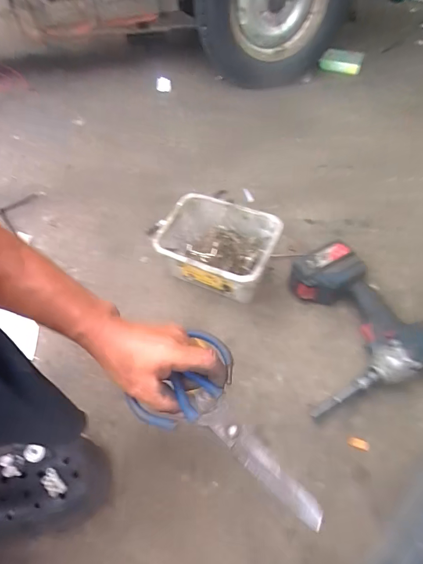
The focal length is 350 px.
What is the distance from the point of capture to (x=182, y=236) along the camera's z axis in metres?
0.652

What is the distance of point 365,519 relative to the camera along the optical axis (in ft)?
1.355

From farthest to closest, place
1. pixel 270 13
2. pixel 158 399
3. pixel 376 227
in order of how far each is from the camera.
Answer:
pixel 270 13 > pixel 376 227 > pixel 158 399

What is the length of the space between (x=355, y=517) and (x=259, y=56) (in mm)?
1267

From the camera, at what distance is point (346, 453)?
0.467 m

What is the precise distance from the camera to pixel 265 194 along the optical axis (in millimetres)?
851

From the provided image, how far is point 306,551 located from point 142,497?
0.663 ft

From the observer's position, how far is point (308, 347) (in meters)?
0.568

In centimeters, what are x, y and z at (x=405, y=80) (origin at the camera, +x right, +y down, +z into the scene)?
(59.8, -62.0, 108.2)

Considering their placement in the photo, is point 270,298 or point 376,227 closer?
point 270,298

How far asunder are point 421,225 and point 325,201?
206 mm

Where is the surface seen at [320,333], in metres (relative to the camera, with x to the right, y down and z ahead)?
(0.181, 0.086, 0.586)

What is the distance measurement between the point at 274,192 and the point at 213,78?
2.410 ft

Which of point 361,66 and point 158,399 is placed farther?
point 361,66

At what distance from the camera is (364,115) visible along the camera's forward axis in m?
1.043

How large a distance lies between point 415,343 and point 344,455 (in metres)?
0.190

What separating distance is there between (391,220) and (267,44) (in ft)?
2.432

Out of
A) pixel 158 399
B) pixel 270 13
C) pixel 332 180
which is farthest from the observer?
pixel 270 13

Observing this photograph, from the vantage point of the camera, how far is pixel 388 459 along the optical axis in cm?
46.2

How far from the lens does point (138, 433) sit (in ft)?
1.582

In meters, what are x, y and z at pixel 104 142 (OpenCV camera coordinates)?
(-0.315, -0.410, 1.030)

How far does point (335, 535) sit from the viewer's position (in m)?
0.406

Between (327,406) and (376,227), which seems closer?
(327,406)
